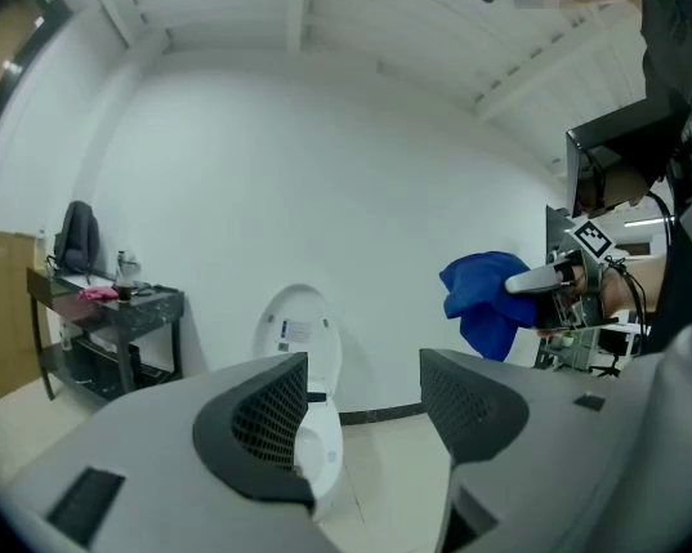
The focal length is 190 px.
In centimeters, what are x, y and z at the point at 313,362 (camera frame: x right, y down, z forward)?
(-18.1, 47.6, 103.8)

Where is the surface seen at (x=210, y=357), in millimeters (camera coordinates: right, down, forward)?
(-828, 505, 1050)

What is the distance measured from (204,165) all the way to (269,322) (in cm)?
106.8

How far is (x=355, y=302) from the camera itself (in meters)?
1.179

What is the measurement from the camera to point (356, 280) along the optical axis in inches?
46.27

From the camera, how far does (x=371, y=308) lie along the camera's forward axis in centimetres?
120.0

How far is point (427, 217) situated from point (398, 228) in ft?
0.838

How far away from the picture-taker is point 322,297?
1.086 m

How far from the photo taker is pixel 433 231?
127.8cm

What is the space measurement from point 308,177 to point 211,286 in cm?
88.0

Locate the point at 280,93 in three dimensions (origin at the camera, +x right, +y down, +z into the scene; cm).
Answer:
(-53.0, -133.7, 106.5)

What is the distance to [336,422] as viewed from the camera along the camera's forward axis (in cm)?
84.0

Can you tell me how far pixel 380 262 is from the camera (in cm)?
120.3

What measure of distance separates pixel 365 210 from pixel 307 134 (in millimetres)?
666

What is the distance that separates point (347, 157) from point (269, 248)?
2.523ft

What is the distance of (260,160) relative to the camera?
41.97 inches

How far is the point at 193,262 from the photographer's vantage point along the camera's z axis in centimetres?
102.1

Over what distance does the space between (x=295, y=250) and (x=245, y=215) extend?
1.215 feet
